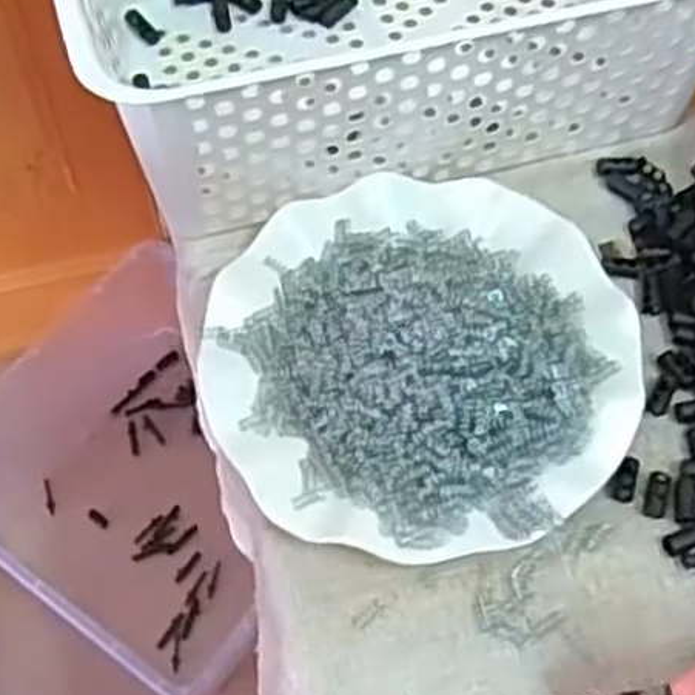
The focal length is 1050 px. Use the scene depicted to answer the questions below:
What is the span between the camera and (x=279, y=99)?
42.7 cm

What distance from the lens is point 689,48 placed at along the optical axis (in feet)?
1.559

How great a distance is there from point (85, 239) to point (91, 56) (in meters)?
0.511

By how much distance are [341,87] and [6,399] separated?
61.5 centimetres

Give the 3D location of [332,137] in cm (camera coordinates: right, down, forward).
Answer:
(-0.7, -9.2, 46.1)

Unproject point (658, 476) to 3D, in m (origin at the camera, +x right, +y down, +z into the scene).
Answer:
(0.129, 0.054, 0.437)

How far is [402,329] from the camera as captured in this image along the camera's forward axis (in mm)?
424

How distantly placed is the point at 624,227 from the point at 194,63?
0.243 metres

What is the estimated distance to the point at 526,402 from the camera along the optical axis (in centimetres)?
42.7

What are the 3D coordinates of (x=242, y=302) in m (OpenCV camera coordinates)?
(-0.047, -0.020, 0.470)

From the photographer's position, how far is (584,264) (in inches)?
18.64

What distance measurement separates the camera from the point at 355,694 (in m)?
0.397

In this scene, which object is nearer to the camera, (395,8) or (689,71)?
(689,71)

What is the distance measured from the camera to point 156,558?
0.940 meters

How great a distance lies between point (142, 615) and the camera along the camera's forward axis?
917mm

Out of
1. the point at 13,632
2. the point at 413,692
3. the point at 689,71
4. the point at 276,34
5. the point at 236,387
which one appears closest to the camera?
the point at 413,692

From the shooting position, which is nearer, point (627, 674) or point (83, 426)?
point (627, 674)

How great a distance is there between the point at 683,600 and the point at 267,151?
9.97 inches

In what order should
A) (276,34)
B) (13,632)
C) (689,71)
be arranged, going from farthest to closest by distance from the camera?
(13,632) > (276,34) > (689,71)

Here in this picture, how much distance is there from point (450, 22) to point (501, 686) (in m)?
0.359

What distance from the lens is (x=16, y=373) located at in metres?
0.946

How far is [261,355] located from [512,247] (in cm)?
12.7

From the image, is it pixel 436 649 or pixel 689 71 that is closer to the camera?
pixel 436 649
